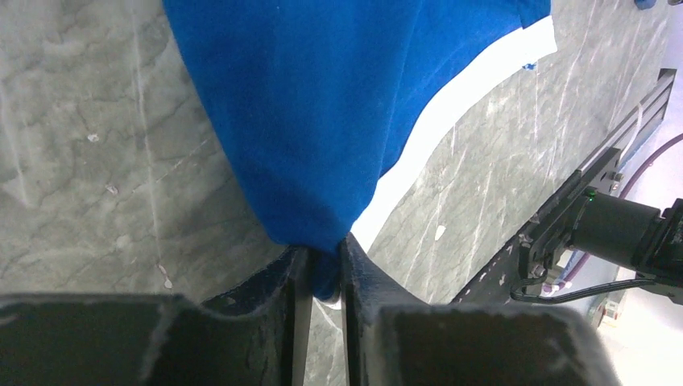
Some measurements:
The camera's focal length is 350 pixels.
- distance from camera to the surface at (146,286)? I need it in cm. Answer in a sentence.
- In camera coordinates, the surface at (146,286) has a depth of 11.5 cm.
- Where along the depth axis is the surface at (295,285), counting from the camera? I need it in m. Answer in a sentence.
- From the viewpoint of this photo, the surface at (295,285) is 0.090 m away.
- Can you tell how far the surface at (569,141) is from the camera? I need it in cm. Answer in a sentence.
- The surface at (569,141) has a depth from the camera of 31.0 cm.
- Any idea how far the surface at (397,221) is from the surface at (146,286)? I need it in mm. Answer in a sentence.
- The real-world distance between the surface at (397,221) and the surface at (146,286) is approximately 122 mm.
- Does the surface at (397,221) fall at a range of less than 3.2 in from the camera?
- no
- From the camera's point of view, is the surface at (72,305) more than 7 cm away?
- no
